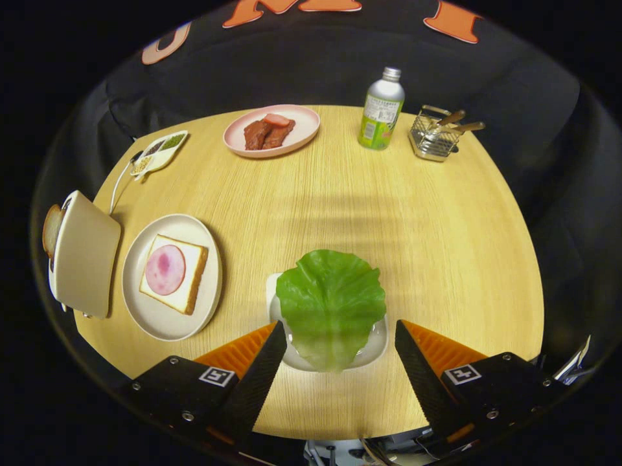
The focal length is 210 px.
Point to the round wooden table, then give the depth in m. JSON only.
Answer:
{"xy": [439, 246], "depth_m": 0.268}

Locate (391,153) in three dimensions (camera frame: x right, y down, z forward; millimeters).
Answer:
(156, -187, 377)

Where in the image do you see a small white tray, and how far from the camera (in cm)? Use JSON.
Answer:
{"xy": [377, 343], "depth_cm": 20.9}

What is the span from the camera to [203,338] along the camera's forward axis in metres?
0.23

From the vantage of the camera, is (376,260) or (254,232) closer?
(376,260)

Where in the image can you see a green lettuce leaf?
(331, 303)

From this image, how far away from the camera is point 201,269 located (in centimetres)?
26.1

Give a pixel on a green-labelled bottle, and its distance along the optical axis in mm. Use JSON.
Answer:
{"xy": [381, 110], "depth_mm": 280}

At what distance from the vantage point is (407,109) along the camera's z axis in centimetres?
48.6

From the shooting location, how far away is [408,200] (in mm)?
312

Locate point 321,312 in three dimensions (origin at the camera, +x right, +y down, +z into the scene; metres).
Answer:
(0.008, 0.086, 0.189)

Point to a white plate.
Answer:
(142, 303)

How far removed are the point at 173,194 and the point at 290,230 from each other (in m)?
0.27

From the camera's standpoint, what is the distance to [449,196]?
1.030 ft

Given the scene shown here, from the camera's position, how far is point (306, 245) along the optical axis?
0.940 ft

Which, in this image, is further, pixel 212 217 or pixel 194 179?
pixel 194 179

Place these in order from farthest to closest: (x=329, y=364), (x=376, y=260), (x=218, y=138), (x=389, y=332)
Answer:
(x=218, y=138) > (x=376, y=260) > (x=389, y=332) > (x=329, y=364)

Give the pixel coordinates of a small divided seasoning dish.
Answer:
[160, 152]

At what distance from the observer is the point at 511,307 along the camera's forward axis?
0.20m

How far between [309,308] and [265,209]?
190mm

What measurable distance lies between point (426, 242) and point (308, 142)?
302 millimetres

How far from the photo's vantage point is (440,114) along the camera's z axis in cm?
45.8

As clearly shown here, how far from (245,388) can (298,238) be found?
237 millimetres
